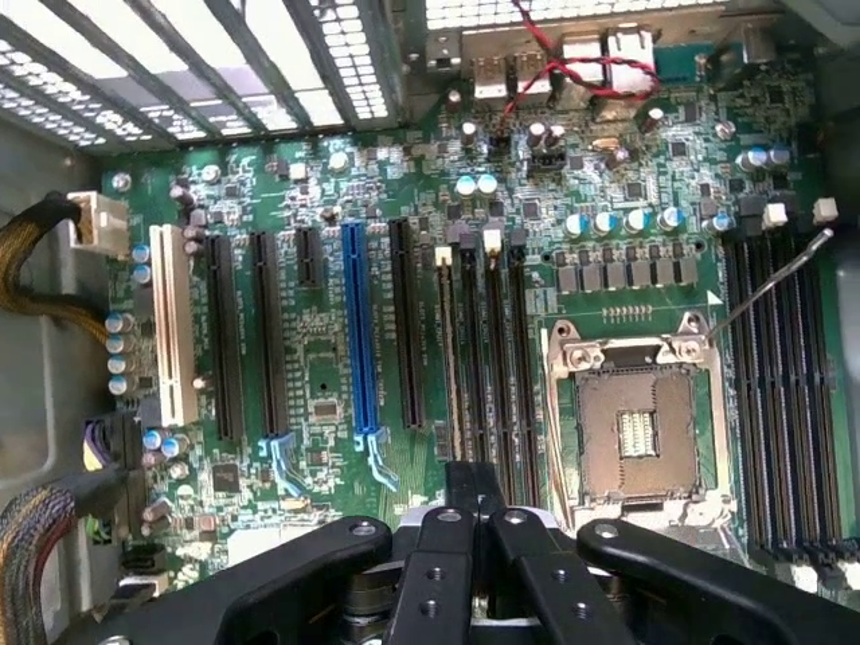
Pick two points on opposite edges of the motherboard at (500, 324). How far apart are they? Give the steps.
Real size: about 31.6 cm
Opposite edges: (111, 363), (829, 292)
Apparent size = sqrt((829 - 111)^2 + (363 - 292)^2) = 722 px
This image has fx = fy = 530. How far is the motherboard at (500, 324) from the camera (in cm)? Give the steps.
Distance = focal length * real size / apparent size = 530 * 31.6 / 722 = 23.2 cm
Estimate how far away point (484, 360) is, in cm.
23.1
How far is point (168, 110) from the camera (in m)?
0.206
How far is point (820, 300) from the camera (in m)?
0.224
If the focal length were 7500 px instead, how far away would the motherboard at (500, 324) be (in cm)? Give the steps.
Distance = focal length * real size / apparent size = 7500 * 31.6 / 722 = 328.3 cm
